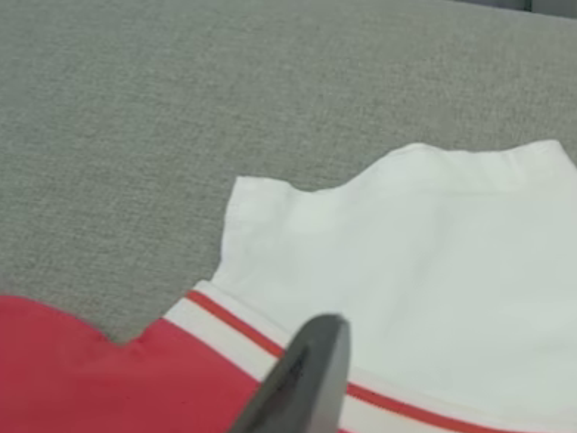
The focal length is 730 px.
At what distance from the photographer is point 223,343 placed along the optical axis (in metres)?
0.237

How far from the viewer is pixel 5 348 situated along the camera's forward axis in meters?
0.258

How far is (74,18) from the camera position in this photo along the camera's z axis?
36.7 cm

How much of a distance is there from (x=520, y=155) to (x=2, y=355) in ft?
0.601

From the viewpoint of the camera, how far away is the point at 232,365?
232mm

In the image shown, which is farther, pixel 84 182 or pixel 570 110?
pixel 84 182

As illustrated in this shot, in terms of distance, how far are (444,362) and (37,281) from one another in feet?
0.464

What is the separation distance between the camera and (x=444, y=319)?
0.223 metres

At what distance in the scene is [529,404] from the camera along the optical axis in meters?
0.201

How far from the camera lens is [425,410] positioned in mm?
207

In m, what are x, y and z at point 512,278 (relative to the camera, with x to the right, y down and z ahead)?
(0.071, 0.019, 0.225)

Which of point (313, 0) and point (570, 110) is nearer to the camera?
point (570, 110)

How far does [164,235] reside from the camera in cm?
27.1

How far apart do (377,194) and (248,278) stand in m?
0.052

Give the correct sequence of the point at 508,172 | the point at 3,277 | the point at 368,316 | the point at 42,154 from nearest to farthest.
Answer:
the point at 368,316 → the point at 508,172 → the point at 3,277 → the point at 42,154

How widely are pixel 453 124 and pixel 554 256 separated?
0.234ft

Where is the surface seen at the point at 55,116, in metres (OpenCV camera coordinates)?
(-0.087, -0.038, 0.323)
